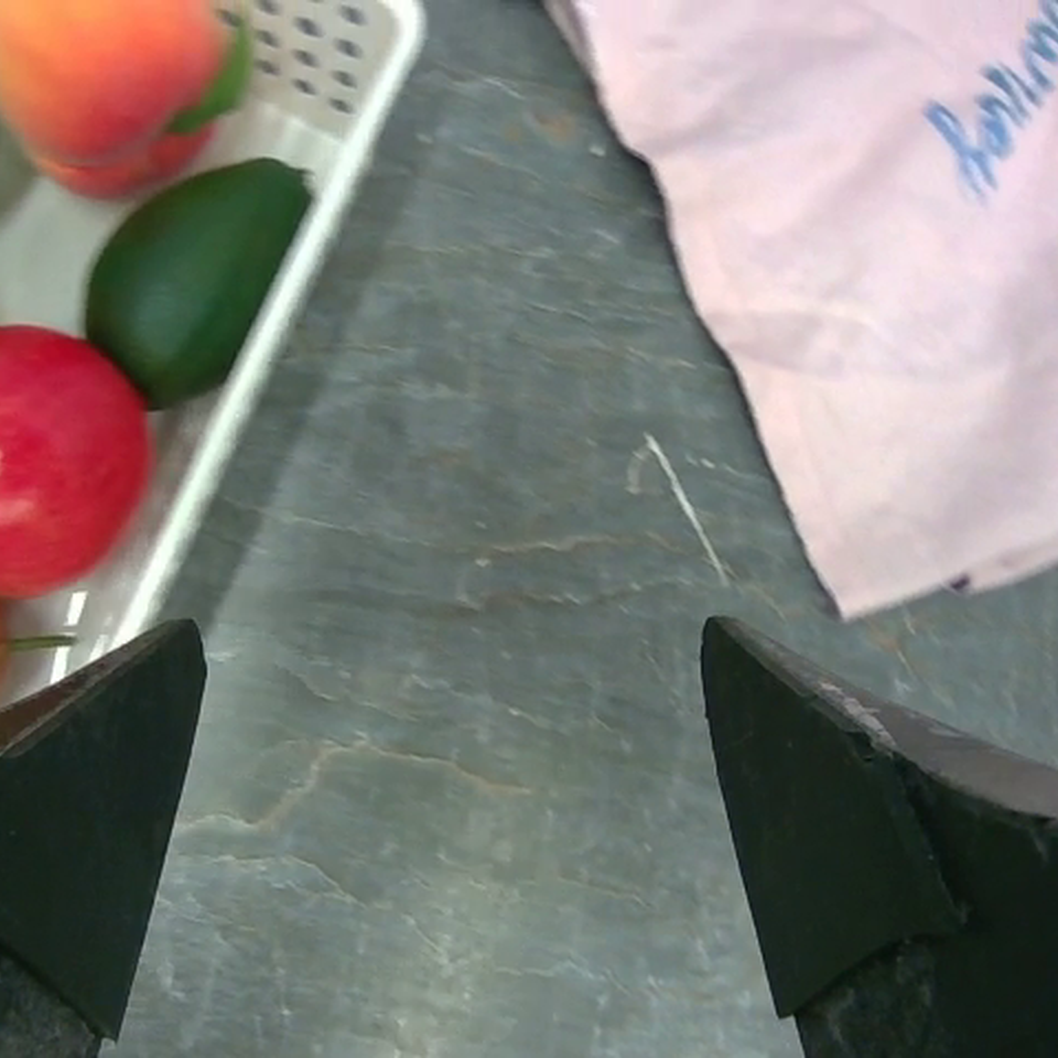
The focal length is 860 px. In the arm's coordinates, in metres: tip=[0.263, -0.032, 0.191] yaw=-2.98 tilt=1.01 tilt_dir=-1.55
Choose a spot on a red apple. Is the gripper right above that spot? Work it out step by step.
Red apple: at (9, 446)
Going straight down, the gripper lands at: (356, 634)
Error right in the image ≈ -0.100 m
Error up in the image ≈ 0.052 m
Image right, in the arm's axes = (cos(yaw), sin(yaw)) = (cos(-2.98), sin(-2.98)) = (-0.987, -0.161)
Image up, in the arm's axes = (-sin(yaw), cos(yaw)) = (0.161, -0.987)
Move = error right · image right + error up · image up = -0.100 · (-0.987, -0.161) + 0.052 · (0.161, -0.987) = (0.107, -0.035) m
Target = tip + move = (0.263, -0.032) + (0.107, -0.035) = (0.370, -0.067) m
Distance to move = √(0.107² + (-0.035)²) = 0.113 m
Lined up (within 0.02 m)? 0.113 ≥ 0.02, so no
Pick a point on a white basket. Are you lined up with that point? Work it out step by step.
White basket: at (9, 263)
Going straight down, the gripper lands at: (356, 634)
Error right in the image ≈ -0.124 m
Error up in the image ≈ 0.134 m
Image right, in the arm's axes = (cos(yaw), sin(yaw)) = (cos(-2.98), sin(-2.98)) = (-0.987, -0.161)
Image up, in the arm's axes = (-sin(yaw), cos(yaw)) = (0.161, -0.987)
Move = error right · image right + error up · image up = -0.124 · (-0.987, -0.161) + 0.134 · (0.161, -0.987) = (0.144, -0.112) m
Target = tip + move = (0.263, -0.032) + (0.144, -0.112) = (0.407, -0.144) m
Distance to move = √(0.144² + (-0.112)²) = 0.182 m
Lined up (within 0.02 m)? 0.182 ≥ 0.02, so no
